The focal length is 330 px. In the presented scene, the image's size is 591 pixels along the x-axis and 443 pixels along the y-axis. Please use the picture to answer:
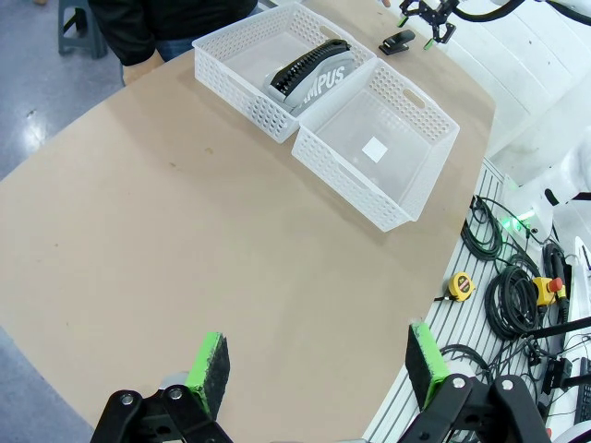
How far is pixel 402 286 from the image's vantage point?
48.1cm

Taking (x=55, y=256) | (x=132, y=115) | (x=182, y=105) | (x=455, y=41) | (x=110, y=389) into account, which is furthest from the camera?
(x=455, y=41)

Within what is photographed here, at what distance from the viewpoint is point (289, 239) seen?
1.479 ft

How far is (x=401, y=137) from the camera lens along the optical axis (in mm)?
607

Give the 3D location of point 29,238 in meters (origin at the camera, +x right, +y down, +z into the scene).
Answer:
(-0.339, 0.017, 0.329)

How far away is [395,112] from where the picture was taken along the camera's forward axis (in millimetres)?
628

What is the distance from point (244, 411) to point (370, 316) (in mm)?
213

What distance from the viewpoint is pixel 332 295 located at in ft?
1.444

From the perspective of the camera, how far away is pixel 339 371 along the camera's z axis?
0.401m

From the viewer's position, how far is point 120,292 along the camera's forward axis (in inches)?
13.86

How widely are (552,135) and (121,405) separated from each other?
210.1 cm

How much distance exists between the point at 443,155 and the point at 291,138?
267 millimetres

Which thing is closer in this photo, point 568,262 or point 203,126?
point 203,126

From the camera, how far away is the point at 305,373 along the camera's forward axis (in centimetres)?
38.7

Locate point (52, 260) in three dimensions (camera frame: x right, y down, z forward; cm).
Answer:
(-29.9, 4.4, 33.3)

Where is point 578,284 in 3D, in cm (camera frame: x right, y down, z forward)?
(95.0, 19.9, 81.3)

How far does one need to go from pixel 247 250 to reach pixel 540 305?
0.853 meters

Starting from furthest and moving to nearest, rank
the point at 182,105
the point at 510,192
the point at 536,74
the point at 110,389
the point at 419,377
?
the point at 536,74 > the point at 510,192 > the point at 182,105 > the point at 110,389 > the point at 419,377

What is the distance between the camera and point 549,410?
597 millimetres

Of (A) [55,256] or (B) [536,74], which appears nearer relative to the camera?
(A) [55,256]

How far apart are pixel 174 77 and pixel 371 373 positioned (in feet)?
1.790

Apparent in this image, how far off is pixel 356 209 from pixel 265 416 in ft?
1.058

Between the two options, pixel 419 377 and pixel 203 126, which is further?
pixel 203 126
